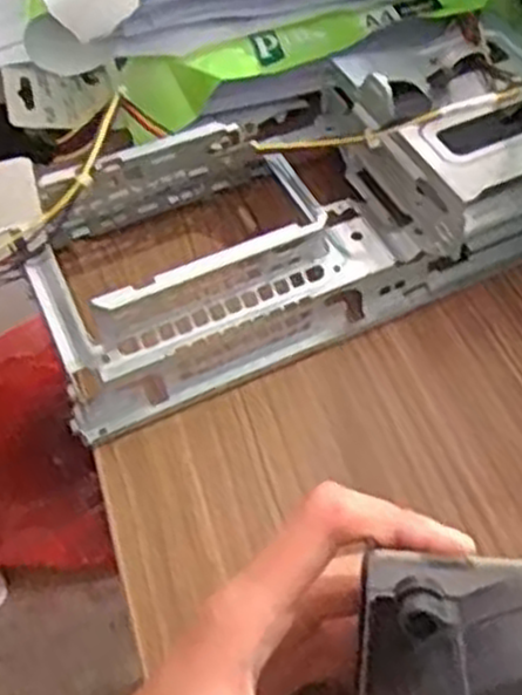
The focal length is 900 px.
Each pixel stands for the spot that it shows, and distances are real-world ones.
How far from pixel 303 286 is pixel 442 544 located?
0.552 ft

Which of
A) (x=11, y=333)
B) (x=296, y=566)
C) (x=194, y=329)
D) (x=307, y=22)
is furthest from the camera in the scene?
(x=11, y=333)

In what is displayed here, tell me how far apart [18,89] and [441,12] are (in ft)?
0.870

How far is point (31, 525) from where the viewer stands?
45.42 inches

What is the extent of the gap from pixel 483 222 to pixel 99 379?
0.649ft

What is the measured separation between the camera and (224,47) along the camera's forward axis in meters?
0.485

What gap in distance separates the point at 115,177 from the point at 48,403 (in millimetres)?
777

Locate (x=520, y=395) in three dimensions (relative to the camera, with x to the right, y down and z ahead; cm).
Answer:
(11.9, 2.1, 41.2)

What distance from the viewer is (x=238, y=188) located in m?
0.495

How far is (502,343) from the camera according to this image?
42.9 cm

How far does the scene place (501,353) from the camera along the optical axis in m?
0.426

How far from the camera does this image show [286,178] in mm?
467

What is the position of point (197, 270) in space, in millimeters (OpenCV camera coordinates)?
(-26, -33, 379)

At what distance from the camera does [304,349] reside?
0.429 metres

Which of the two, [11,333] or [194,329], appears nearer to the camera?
[194,329]

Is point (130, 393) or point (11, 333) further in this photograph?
point (11, 333)

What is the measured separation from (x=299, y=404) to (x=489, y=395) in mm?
87

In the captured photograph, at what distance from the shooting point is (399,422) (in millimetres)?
401

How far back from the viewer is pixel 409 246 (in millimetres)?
429

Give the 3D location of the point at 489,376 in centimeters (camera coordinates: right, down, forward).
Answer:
(10.6, 1.3, 41.8)

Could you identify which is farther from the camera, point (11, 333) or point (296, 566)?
point (11, 333)

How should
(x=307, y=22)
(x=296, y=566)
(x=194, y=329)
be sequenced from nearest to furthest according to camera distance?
(x=296, y=566), (x=194, y=329), (x=307, y=22)

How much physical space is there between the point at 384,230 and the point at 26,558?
2.795 ft
